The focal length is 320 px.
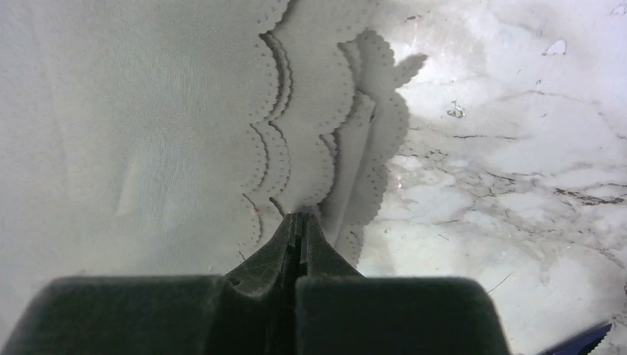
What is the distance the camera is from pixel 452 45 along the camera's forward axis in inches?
4.83

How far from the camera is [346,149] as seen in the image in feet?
0.478

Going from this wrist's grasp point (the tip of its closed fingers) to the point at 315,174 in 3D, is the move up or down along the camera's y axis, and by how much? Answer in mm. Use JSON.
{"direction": "up", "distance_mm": 21}

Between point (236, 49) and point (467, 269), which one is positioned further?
point (467, 269)

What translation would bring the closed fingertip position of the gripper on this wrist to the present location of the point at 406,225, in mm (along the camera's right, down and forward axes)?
(51, 4, 13)

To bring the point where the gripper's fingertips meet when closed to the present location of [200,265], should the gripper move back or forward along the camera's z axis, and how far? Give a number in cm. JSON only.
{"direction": "forward", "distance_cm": 4.1}

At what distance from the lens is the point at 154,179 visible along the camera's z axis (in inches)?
6.60

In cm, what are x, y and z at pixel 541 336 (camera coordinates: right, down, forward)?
(13.5, 9.4, 18.9)

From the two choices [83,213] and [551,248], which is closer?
[551,248]

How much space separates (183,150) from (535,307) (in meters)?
0.209

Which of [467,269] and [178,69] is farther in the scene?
[467,269]

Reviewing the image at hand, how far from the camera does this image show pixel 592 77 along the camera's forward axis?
12.3 centimetres

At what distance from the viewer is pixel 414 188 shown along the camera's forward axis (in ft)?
0.499

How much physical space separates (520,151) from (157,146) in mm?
169

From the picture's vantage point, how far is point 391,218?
161 millimetres

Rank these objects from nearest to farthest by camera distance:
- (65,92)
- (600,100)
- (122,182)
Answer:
(600,100) < (65,92) < (122,182)

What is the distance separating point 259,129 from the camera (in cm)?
14.6

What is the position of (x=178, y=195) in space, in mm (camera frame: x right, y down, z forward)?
(-73, 9, 170)

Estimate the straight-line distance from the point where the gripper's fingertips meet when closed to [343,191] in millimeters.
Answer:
23

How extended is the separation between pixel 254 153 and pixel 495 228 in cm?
12.4

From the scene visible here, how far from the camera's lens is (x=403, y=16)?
119 mm

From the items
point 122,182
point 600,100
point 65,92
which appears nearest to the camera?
point 600,100

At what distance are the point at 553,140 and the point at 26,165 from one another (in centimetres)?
26.2

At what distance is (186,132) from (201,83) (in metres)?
0.026

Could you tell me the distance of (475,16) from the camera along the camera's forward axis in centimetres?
11.7

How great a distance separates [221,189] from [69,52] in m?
0.090

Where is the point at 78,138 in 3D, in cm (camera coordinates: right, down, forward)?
(-12.1, -2.1, 16.2)
